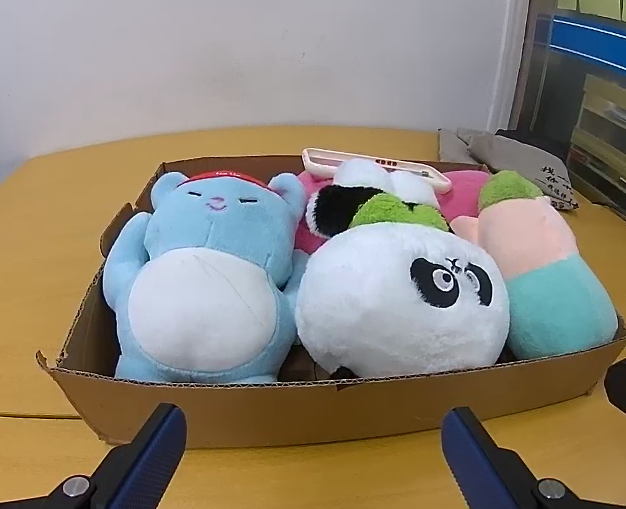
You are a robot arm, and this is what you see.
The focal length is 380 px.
Question: I need to know: is the shallow cardboard box at x=328, y=406 over 37 centimeters from the camera? Yes or no?
Answer: no

Question: I need to know: is the blue bear at x=204, y=277 over 18 centimeters from the camera? Yes or no?
Answer: yes

Question: I need to know: is the pink-and-teal doll at x=547, y=277 over 40 centimeters from the camera? Yes or no?
Answer: no

Question: I need to know: is the grey cloth bag at x=515, y=159 over 50 centimeters from the camera? Yes or no?
Answer: yes

Question: I need to know: is the spot at pixel x=344, y=45 over 60 centimeters from the camera? Yes or no?
Answer: yes

